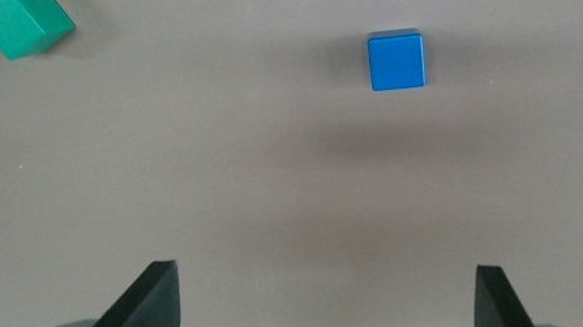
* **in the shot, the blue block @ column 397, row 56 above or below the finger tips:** above
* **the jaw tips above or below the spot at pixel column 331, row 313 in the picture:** above
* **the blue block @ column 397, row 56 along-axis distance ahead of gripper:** 12.1 inches
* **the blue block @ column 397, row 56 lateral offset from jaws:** 1.7 inches to the right
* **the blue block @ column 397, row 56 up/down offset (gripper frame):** 2.2 inches up
